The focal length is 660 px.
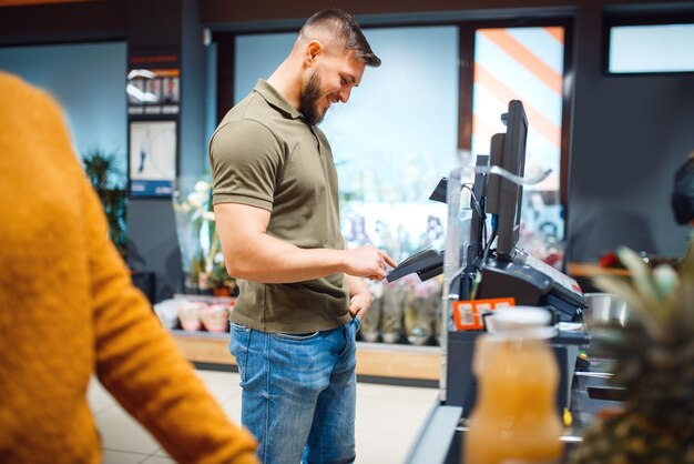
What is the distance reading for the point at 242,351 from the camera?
1.84 metres

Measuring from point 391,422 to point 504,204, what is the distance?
2441mm

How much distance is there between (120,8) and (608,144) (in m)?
4.06

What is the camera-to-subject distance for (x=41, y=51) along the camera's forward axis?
6.45 m

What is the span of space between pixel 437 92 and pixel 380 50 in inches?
22.9

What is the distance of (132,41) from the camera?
5.28 meters

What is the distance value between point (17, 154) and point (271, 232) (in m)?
1.08

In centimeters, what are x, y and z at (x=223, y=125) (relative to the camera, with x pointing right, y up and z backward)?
(-33, 29, -178)

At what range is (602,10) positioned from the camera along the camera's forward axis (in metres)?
4.77

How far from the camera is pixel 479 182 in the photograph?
163 cm

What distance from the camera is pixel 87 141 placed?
20.8ft

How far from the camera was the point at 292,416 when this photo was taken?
178 cm

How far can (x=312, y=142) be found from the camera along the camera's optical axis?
1897 mm

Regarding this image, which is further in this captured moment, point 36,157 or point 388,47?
point 388,47

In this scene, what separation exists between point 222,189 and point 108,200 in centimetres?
447

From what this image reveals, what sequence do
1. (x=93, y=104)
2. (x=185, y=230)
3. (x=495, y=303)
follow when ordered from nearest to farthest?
(x=495, y=303)
(x=185, y=230)
(x=93, y=104)

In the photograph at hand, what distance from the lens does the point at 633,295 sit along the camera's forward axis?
713mm

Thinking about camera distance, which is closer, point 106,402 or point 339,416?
point 339,416

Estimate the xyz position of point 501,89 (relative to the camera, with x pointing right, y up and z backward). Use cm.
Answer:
(121, 112, -518)

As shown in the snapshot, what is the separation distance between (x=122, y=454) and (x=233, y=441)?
8.50 ft

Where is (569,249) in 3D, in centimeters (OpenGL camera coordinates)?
(166, -13, -492)

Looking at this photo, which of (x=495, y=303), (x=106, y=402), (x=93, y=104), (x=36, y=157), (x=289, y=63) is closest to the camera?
(x=36, y=157)

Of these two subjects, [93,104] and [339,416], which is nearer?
[339,416]
